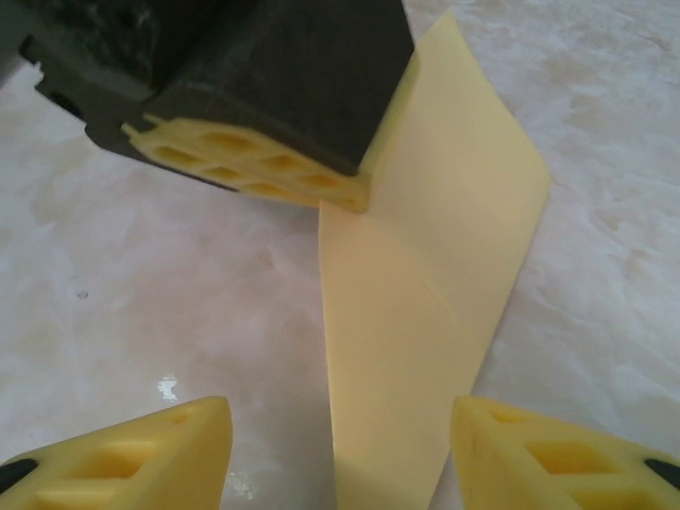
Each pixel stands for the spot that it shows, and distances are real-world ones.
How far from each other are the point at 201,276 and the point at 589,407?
15.3 cm

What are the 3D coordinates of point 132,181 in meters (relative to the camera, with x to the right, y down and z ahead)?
(-0.100, -0.038, 0.200)

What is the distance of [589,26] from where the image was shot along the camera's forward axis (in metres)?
0.331

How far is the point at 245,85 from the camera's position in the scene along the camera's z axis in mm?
60

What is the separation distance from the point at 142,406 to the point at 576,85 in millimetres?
309

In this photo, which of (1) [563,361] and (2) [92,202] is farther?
(2) [92,202]

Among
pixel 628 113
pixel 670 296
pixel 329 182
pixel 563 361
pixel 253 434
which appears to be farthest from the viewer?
pixel 628 113

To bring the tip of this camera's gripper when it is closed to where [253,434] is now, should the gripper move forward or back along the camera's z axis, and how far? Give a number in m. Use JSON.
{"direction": "forward", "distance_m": 0.042}

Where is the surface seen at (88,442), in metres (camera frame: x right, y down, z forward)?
(-0.042, 0.031, 0.070)

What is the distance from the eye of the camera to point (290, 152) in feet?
0.248

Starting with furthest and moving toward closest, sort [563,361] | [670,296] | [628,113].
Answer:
[628,113], [670,296], [563,361]

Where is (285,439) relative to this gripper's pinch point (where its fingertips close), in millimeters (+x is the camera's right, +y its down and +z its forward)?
(-18, 23, 41)

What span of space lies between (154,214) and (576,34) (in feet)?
1.100

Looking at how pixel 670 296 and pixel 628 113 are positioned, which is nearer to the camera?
pixel 670 296

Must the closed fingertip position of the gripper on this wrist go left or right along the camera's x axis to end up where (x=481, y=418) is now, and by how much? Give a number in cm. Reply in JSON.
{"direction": "right", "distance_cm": 2.6}

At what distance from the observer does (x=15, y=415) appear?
13.4 cm

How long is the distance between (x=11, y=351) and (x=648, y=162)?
1.030 ft

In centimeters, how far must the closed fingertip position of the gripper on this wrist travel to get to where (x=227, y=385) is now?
6.5

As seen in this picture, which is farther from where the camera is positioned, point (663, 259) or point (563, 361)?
point (663, 259)

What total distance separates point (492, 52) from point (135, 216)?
26.1 centimetres

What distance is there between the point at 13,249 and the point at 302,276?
0.122 meters

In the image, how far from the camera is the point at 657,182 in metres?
0.221

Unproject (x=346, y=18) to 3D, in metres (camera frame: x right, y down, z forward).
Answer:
(0.001, -0.040, 0.070)

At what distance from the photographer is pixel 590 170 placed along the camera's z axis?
0.733ft

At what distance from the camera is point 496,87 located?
0.267 metres

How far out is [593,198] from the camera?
0.690ft

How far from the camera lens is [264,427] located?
136mm
